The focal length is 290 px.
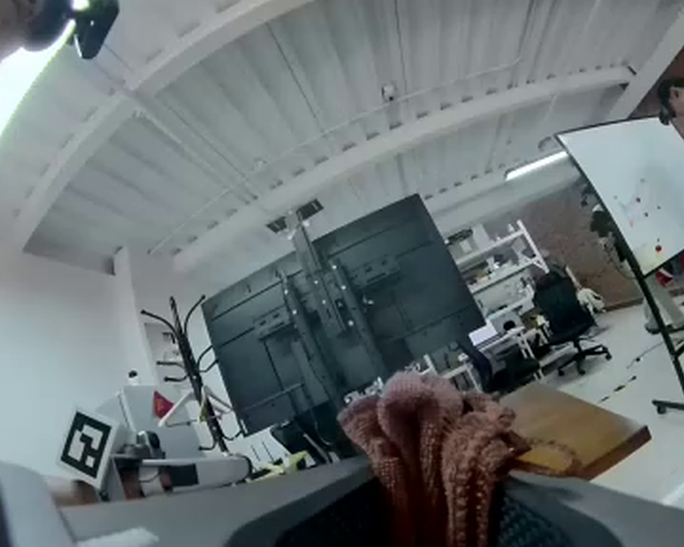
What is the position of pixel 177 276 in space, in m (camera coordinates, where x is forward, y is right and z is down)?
(3.024, -1.718, -0.009)

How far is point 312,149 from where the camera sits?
8.120 ft

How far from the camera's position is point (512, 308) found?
120.12 inches

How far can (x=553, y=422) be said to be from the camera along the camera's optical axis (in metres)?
0.44

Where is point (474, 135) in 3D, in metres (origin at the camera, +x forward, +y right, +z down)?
(2.714, 1.286, -1.500)

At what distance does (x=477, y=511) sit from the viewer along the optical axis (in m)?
0.06

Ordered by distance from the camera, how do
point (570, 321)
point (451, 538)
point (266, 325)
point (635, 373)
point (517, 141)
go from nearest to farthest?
point (451, 538) → point (266, 325) → point (635, 373) → point (570, 321) → point (517, 141)

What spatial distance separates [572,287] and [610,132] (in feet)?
6.49

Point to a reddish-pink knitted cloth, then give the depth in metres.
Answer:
[430, 462], 0.079 metres

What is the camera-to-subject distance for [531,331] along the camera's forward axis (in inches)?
108.45

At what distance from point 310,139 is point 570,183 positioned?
3.61m

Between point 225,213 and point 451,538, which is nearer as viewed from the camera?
point 451,538

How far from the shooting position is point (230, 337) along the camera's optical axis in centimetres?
137.6

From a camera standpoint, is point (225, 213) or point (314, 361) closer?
point (314, 361)

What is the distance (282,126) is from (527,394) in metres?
2.31

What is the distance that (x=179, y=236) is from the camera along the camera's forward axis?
278.7 centimetres

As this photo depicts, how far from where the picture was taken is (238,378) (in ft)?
4.27

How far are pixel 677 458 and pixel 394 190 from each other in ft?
11.19
